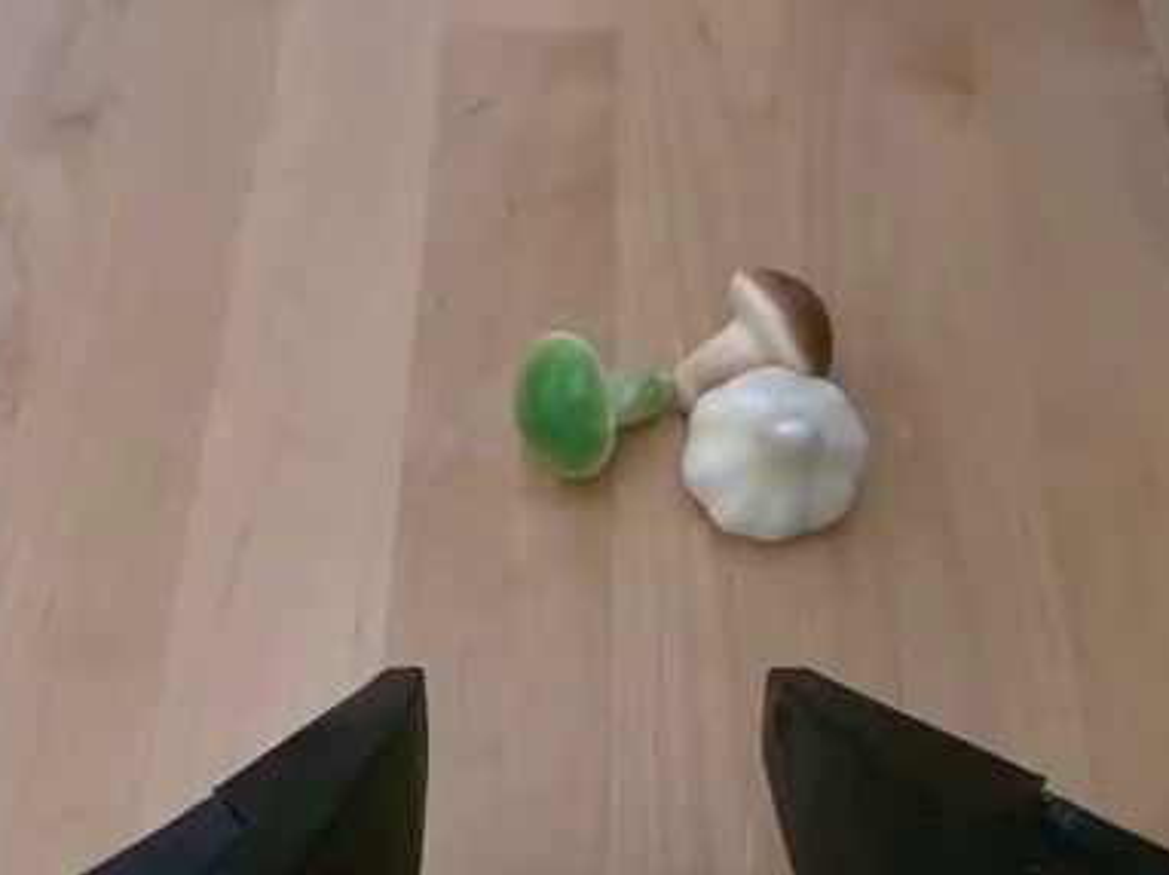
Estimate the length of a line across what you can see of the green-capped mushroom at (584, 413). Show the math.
Real span ≈ 2.4 cm
Endpoints: (560, 475), (603, 367)
Span in the image = √((603 − 560)² + (475 − 367)²) = 116 px
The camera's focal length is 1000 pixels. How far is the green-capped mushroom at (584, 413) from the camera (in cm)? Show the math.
Distance from the camera = focal length × real span / span in the image = 1000 × 2.4 / 116 = 20.7 cm
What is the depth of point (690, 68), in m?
0.267
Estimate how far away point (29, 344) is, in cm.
24.3
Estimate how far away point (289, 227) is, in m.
0.253
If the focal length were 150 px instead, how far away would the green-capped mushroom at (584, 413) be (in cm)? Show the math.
Distance from the camera = focal length × real span / span in the image = 150 × 2.4 / 116 = 3.1 cm
